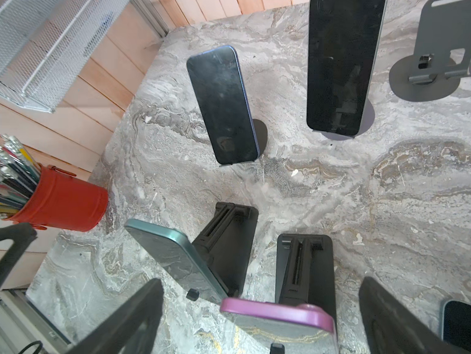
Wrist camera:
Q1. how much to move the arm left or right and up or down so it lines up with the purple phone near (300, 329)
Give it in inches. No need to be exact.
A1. 1 inch to the right, 2 inches down

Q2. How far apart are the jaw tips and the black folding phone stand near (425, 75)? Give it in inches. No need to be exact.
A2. 12 inches

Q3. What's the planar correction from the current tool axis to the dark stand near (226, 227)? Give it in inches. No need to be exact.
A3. 2 inches left, 4 inches down

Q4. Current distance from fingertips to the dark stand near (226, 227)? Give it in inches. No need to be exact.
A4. 7 inches

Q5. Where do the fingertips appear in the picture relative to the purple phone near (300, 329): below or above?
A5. above

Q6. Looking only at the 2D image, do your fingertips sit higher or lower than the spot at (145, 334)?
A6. higher

